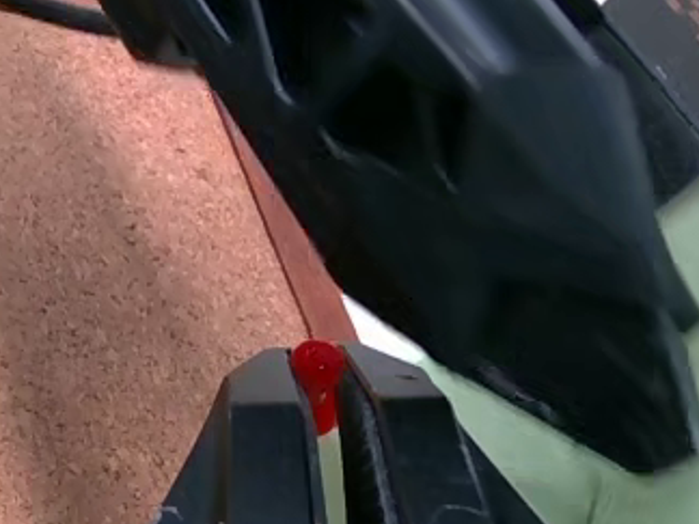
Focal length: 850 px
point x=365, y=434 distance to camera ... 0.076 metres
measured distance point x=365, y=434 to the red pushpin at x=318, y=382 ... 0.011 metres
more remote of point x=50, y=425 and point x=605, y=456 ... point x=50, y=425
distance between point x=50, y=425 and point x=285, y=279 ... 0.103 metres
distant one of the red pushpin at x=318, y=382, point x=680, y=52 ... point x=680, y=52
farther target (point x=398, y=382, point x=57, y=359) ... point x=57, y=359
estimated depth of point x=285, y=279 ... 0.274 metres
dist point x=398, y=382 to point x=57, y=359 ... 0.144 metres
